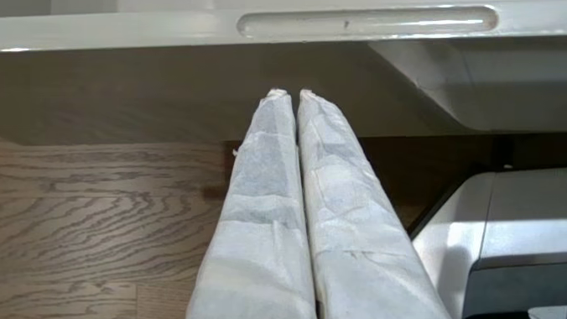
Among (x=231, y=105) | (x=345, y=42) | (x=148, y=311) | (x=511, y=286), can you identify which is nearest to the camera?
(x=345, y=42)

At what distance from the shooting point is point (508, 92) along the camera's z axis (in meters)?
0.354

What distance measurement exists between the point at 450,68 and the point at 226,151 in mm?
590

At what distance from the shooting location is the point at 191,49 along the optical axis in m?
0.268

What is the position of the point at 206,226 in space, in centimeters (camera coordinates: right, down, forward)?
(-12.1, 10.3, 84.5)

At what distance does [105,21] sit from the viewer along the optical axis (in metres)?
0.263

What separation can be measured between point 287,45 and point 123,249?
2.130 ft

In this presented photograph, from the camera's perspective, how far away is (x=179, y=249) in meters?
0.837

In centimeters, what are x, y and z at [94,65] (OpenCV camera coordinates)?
(-10.2, -5.0, 28.4)

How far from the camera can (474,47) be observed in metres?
0.277

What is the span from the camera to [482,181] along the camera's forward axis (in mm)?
620

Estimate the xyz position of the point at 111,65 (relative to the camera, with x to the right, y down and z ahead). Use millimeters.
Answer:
(-92, -50, 285)

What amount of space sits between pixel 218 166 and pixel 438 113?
1.675ft

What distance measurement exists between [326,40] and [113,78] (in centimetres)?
12.6

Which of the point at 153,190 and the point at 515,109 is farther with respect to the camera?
the point at 153,190

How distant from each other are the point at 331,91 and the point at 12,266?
0.705 m

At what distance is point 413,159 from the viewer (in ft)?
2.694

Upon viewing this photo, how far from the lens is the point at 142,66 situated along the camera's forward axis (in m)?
0.289

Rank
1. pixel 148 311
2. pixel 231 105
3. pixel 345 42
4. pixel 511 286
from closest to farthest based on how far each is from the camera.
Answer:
1. pixel 345 42
2. pixel 231 105
3. pixel 511 286
4. pixel 148 311

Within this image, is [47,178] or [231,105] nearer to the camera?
[231,105]

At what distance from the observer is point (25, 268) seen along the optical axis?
2.718 feet

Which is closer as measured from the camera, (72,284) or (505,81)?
(505,81)

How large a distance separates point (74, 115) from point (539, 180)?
0.496 m
